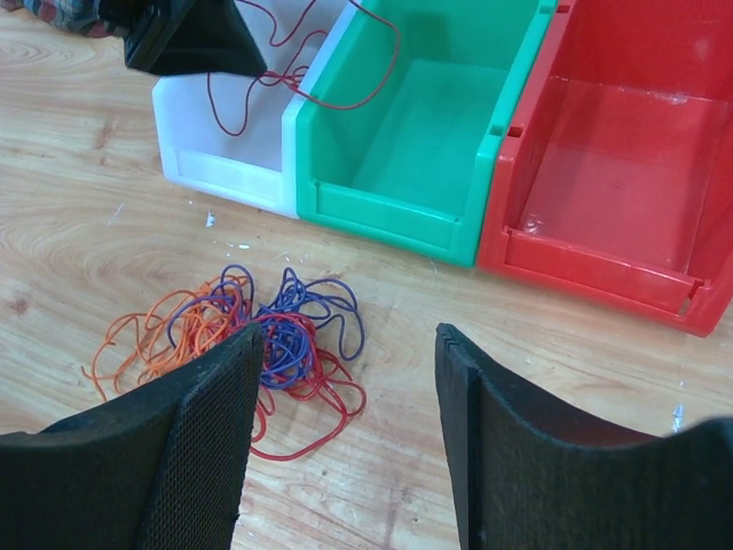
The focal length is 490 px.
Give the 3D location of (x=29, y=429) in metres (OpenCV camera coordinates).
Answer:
(-0.240, 0.109, 0.349)

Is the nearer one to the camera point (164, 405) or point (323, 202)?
point (164, 405)

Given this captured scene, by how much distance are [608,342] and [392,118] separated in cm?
21.9

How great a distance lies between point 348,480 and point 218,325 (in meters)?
0.12

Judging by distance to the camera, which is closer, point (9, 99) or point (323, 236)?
point (323, 236)

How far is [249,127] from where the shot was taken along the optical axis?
1.340 ft

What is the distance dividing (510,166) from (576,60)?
142 mm

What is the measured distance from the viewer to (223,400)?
106mm

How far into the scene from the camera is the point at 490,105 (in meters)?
0.36

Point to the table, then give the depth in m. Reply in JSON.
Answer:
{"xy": [26, 183], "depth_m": 0.457}

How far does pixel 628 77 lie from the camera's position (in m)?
0.32

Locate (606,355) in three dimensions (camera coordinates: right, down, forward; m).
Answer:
(0.133, 0.045, 0.272)

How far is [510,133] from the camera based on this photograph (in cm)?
25.3

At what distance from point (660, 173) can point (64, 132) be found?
511mm

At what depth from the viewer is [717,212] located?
0.25 metres

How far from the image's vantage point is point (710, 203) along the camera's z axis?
27.0 cm

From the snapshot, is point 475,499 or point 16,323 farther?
point 16,323

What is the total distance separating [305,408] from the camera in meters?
0.30
